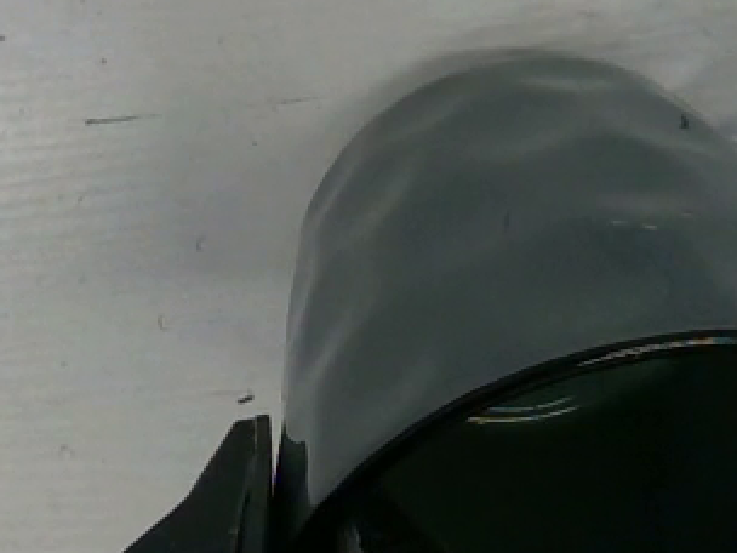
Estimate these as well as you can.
Q1. Determine the distance from the spot at pixel (687, 546) to the spot at pixel (498, 529). In centimetres, please. Format: JSON
A1. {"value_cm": 3.0}

Q2. What's the depth of the spot at pixel (546, 331) in this frame in centimetres? Format: JSON
A2. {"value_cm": 9.2}

Q3. What is the depth value of the spot at pixel (498, 529) in centimetres? Format: JSON
A3. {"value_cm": 16.4}

Q4. depth of the spot at pixel (362, 69)
In centimetres, please. Format: JSON
A4. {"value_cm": 17.2}

Q5. The spot at pixel (437, 115) is it farther from camera than the spot at pixel (175, 236)? Format: JSON
A5. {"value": false}

Q6. How far off is the spot at pixel (687, 546) from whoever took this picture in centimetres? Format: JSON
A6. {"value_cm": 15.4}

Q7. Given 20cm, is the spot at pixel (578, 520) nearer the camera than that? Format: JSON
A7. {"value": true}

Q8. How much distance lies between the spot at pixel (546, 331) and the spot at pixel (437, 115), point to point in centimetres? Format: JSON
A8. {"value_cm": 7.0}

